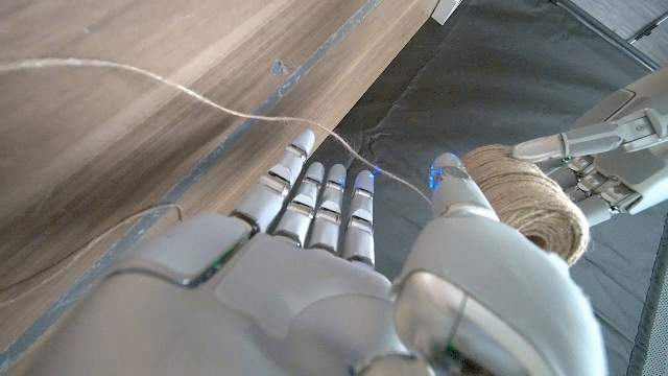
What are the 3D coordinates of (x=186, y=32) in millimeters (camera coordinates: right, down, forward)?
(-75, -75, 115)

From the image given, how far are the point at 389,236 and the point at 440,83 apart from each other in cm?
42.8

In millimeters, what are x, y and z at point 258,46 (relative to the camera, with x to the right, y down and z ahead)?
(-56, -97, 164)

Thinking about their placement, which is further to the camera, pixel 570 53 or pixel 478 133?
pixel 570 53

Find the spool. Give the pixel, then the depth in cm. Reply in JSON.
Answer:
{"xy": [527, 204], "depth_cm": 14.7}

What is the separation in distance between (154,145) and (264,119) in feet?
0.36

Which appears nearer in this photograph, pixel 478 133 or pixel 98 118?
pixel 98 118

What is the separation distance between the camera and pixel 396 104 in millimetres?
583

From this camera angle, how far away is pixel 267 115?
235mm

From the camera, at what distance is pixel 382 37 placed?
41.5 centimetres

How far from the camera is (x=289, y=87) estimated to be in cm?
23.8

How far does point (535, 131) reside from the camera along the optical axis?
0.63 metres

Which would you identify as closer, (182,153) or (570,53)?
(182,153)

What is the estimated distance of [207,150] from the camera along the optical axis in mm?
187

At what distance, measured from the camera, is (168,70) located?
11.9cm

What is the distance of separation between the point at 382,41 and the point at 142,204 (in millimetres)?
442

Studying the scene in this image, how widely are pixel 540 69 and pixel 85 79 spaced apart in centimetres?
99.3

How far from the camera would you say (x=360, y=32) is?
31.1 cm
